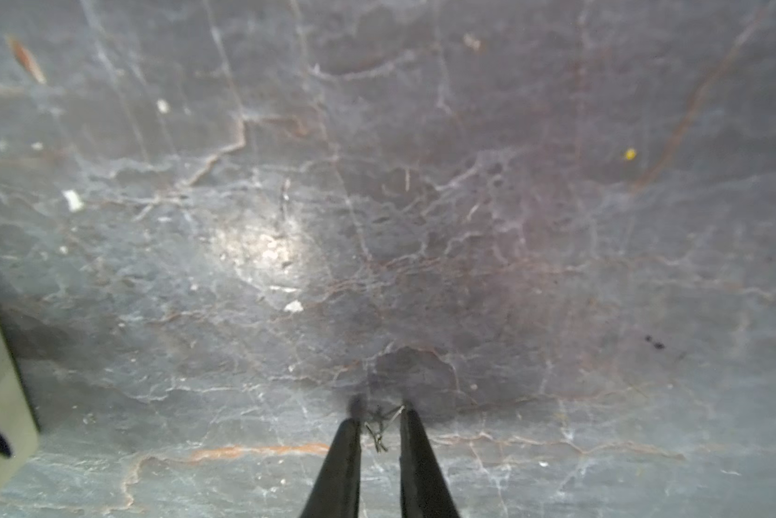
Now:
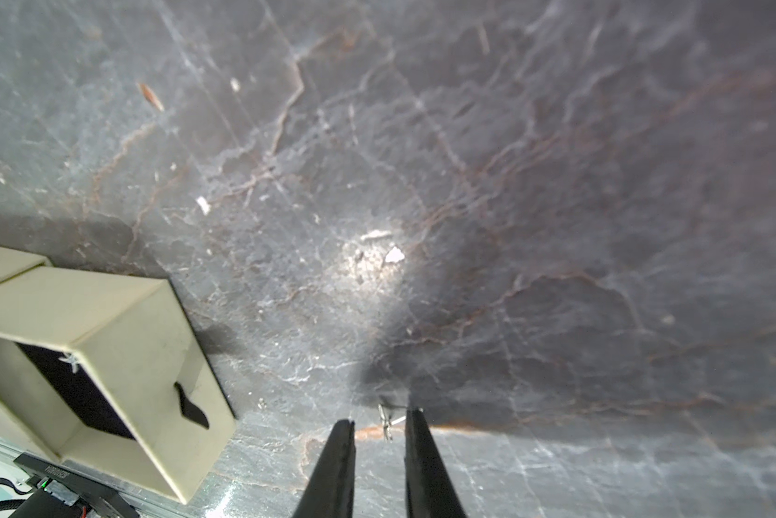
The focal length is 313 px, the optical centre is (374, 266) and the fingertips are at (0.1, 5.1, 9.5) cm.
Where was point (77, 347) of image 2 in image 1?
out of view
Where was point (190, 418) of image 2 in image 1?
out of view
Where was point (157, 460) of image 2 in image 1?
out of view
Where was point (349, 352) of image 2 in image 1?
[222, 379]
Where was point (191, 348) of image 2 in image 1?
out of view
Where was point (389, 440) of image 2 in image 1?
[243, 459]
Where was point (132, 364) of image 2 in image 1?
out of view
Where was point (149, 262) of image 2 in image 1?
out of view
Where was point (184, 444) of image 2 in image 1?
out of view
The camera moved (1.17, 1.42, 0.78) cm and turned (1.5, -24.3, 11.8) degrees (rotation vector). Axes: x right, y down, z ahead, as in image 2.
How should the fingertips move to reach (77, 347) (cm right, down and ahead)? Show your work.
Same point in image 1: out of view, so can't triangulate
Depth ≈ 8.0 cm
Right of the camera ≈ -7.6 cm
Down from the camera ≈ 1.9 cm
From the fingertips = (right, down, depth) − fingertips = (-7.6, 1.9, 8.0) − (0.1, 5.1, 9.5) = (-7.7, -3.2, -1.5) cm
Is that point where the fingertips would close? no
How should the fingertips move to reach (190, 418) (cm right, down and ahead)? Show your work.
Same point in image 1: out of view, so can't triangulate
Depth ≈ 11.6 cm
Right of the camera ≈ -6.8 cm
Down from the camera ≈ 5.2 cm
From the fingertips = (right, down, depth) − fingertips = (-6.8, 5.2, 11.6) − (0.1, 5.1, 9.5) = (-6.9, 0.1, 2.1) cm
Is that point where the fingertips would close? no
